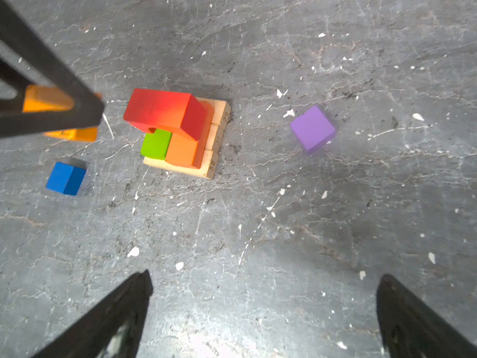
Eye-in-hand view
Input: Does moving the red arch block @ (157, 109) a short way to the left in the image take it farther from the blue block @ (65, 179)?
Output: no
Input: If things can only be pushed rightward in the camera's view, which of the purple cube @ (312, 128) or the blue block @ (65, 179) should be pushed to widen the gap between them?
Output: the purple cube
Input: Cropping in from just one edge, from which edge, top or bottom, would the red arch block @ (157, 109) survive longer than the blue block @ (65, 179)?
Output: bottom
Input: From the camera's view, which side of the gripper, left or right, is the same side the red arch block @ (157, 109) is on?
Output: left
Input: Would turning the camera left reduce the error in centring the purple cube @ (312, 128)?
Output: no
